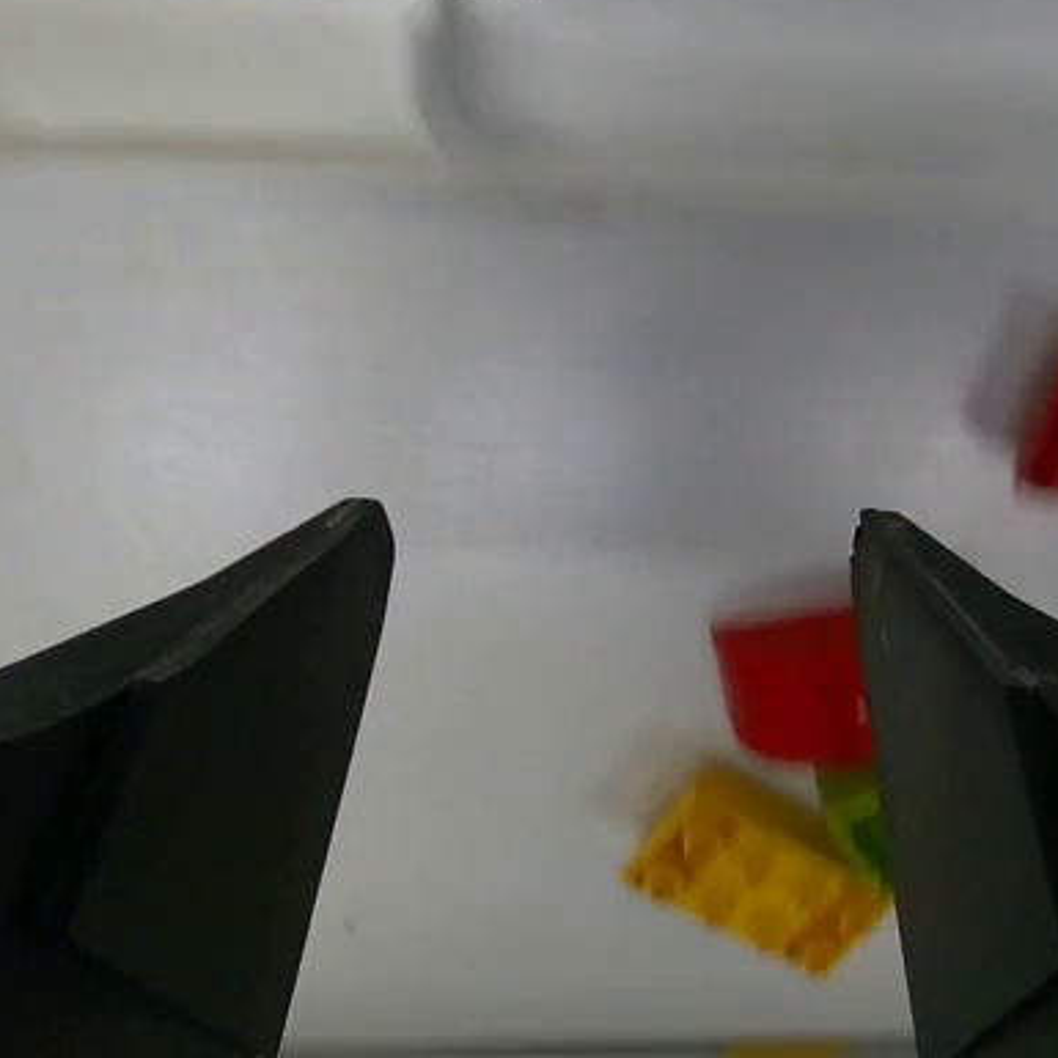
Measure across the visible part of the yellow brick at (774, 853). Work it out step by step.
True size ≈ 3.6 cm
Edge pixels: (732, 933), (799, 807)
Size in pixels = √((799 - 732)² + (933 - 807)²) = 143 px
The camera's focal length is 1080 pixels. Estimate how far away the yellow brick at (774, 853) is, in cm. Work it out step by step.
Depth = focal length · true size / size in pixels = 1080 · 3.6 / 143 = 27.2 cm
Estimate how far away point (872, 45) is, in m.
0.202
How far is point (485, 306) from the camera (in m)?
0.220
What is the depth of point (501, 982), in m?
0.297
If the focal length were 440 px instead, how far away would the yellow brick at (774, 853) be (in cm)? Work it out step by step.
Depth = focal length · true size / size in pixels = 440 · 3.6 / 143 = 11.1 cm
